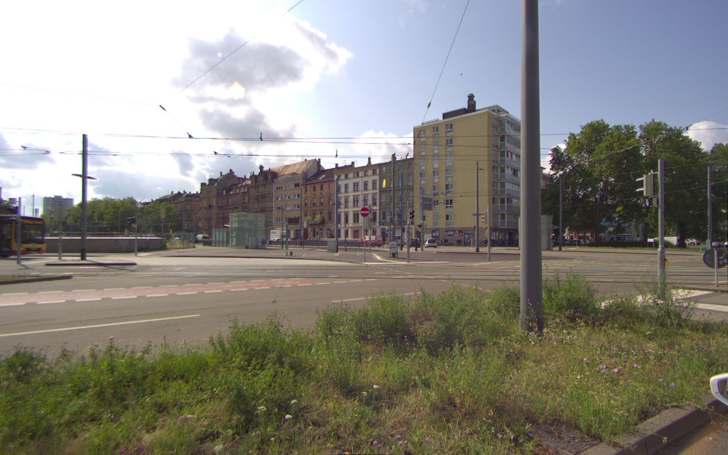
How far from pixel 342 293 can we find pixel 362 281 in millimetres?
2552

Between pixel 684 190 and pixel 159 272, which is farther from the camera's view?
pixel 684 190

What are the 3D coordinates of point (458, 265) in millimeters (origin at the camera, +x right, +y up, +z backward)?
(4656, -1698, -18883)

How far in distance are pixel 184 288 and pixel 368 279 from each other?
18.5 feet

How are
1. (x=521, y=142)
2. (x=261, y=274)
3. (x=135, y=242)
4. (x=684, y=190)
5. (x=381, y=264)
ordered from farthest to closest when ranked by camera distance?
1. (x=684, y=190)
2. (x=135, y=242)
3. (x=381, y=264)
4. (x=261, y=274)
5. (x=521, y=142)

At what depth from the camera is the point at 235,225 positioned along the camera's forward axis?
151 feet

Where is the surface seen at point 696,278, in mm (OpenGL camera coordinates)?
(11886, -1656, -13442)

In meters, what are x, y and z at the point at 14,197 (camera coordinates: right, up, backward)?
(-18.94, 1.70, -20.05)

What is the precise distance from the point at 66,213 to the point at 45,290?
17.9 m

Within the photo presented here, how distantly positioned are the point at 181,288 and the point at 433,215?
63.6 meters

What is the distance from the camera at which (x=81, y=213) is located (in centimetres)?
2188

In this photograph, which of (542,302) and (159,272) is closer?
(542,302)

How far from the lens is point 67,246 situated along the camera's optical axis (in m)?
34.0

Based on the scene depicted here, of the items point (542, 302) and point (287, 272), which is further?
point (287, 272)

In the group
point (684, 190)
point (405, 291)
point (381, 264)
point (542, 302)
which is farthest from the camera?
point (684, 190)

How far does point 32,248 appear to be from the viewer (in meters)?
25.4

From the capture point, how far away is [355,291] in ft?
33.3

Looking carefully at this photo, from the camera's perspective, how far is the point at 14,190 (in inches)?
797

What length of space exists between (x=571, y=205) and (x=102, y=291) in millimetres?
67997

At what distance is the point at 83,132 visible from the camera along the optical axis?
22.0m

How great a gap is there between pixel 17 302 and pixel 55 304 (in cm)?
95

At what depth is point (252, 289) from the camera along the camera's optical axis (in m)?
10.3

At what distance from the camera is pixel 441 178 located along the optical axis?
70045 mm
